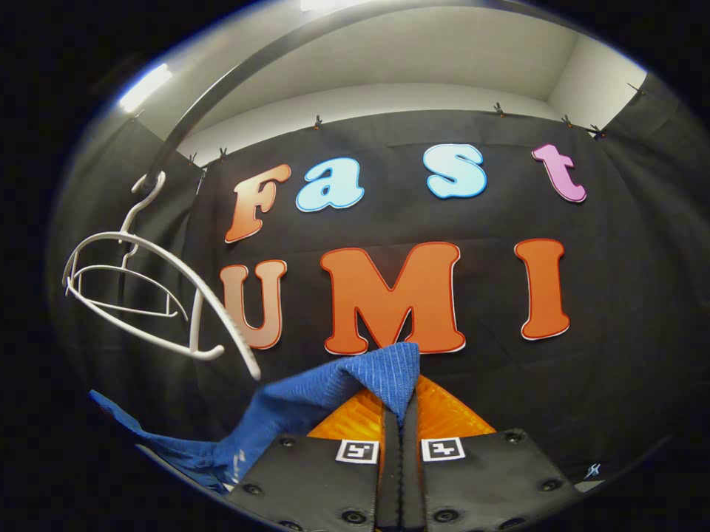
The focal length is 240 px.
From where the camera stands, is pixel column 441, row 434 or pixel column 379, row 162 closer?
1: pixel column 441, row 434
2: pixel column 379, row 162
Answer:
1: pixel column 441, row 434
distance pixel column 549, row 283 and pixel column 198, row 253
1: 79.1 centimetres
2: 126.1 centimetres
Answer:
2: 126.1 centimetres
What is the direct line distance between pixel column 441, row 434 and pixel column 533, row 403?
1: 30.3 centimetres
2: 64.7 centimetres
Answer:
2: 64.7 centimetres
